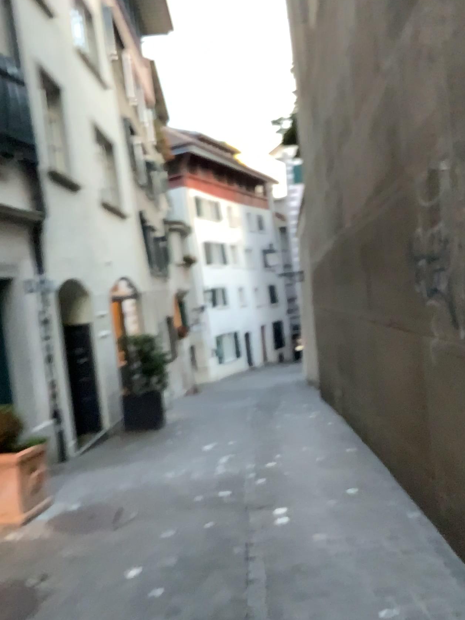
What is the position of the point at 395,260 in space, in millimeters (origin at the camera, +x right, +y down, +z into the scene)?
(1066, -326, 3916)

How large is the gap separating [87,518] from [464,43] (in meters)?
4.02

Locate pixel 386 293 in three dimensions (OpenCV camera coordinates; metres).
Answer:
(1.10, -0.12, 4.25)

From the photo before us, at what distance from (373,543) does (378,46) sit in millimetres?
3125

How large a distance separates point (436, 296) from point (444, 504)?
114 cm

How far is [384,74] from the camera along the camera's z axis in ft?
12.4

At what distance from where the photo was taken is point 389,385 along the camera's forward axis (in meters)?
4.38

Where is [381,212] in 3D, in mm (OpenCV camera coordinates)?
(1043, -680, 4196)

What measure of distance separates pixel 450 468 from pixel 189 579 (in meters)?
1.54

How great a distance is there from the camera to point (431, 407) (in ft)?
10.8

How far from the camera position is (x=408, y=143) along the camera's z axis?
3.30 m

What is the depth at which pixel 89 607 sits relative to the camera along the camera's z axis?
3.09 meters

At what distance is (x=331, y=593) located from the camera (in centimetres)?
294

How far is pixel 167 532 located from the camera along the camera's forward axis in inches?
161

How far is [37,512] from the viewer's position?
486 cm

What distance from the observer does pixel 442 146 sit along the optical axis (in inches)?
107

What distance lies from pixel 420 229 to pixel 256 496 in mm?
2551
